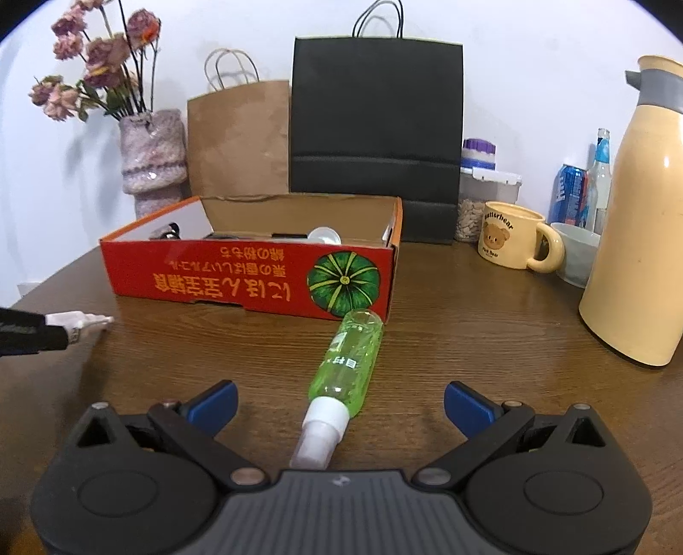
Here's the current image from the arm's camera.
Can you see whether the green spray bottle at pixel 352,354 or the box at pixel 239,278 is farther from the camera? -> box
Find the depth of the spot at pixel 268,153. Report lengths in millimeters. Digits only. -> 474
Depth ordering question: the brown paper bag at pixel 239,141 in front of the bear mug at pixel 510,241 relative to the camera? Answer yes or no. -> no
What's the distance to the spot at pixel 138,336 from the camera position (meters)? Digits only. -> 0.252
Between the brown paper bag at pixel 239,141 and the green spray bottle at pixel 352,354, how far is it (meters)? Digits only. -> 0.456
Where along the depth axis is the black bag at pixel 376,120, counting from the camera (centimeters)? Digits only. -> 40.3
